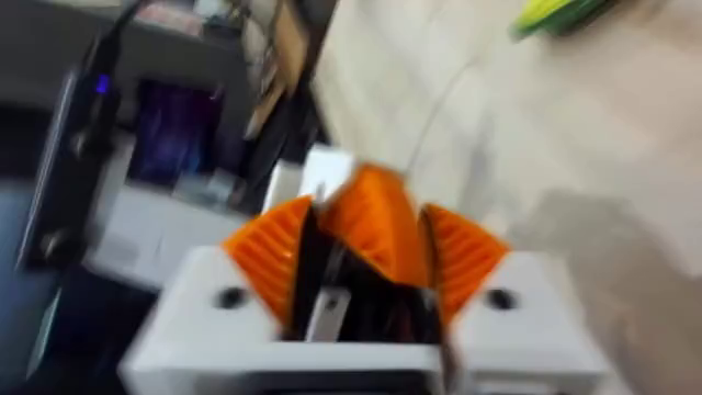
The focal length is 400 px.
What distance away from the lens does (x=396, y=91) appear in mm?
503

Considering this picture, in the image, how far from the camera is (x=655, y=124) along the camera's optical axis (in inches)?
8.77

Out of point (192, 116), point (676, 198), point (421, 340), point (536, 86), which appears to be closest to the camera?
point (676, 198)

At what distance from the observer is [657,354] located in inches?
8.20

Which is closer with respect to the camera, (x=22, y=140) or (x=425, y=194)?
(x=425, y=194)

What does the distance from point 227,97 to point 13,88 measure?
1.197 metres

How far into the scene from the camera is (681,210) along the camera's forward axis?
0.206m

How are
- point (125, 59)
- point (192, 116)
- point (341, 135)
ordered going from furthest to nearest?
point (125, 59), point (192, 116), point (341, 135)

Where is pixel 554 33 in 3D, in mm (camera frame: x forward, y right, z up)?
(289, 143, 114)

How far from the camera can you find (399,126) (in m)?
0.483

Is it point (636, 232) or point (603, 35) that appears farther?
point (603, 35)

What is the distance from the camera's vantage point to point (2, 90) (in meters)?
2.299

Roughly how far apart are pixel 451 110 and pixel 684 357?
0.264 meters

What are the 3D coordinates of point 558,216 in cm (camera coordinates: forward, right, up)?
(27.1, 13.7, -1.7)

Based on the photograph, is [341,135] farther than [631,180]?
Yes

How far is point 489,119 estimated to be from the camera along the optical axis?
0.343 metres

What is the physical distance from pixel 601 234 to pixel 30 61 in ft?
9.930

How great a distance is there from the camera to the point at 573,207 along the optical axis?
0.861 feet

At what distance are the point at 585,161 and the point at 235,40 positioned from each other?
3.230 m

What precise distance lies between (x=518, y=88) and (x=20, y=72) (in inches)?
115.67

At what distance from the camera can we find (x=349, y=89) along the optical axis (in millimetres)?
649

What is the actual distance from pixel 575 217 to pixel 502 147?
0.286 feet

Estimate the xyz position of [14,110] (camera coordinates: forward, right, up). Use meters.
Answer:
(2.330, -1.984, 0.471)
